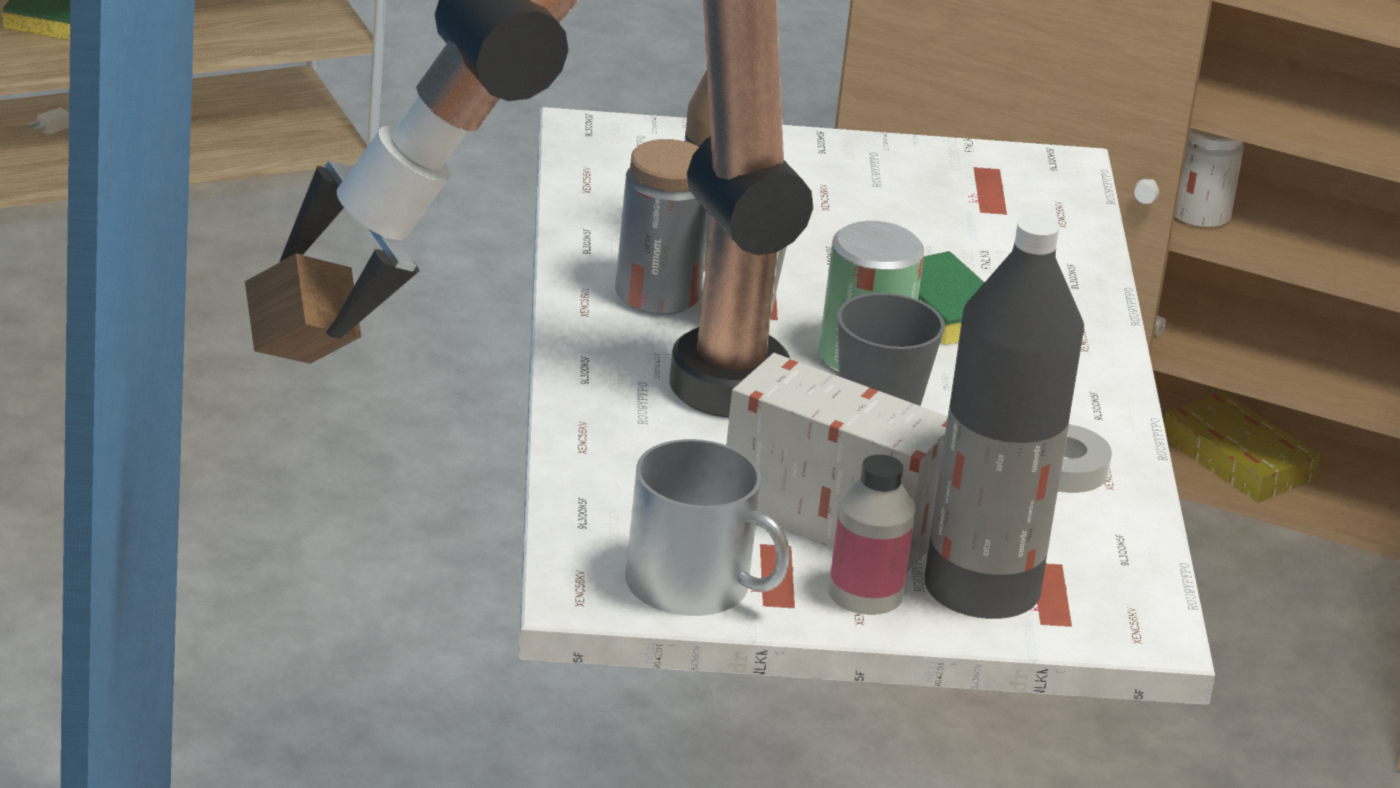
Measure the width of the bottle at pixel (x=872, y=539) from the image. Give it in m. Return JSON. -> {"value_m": 0.05}
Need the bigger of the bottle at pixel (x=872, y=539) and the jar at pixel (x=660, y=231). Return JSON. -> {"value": "jar"}
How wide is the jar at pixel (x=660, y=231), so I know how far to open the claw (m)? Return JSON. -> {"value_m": 0.07}
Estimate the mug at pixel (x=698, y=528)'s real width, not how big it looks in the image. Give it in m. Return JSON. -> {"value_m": 0.11}
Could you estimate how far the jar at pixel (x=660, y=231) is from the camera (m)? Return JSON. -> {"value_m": 3.35}
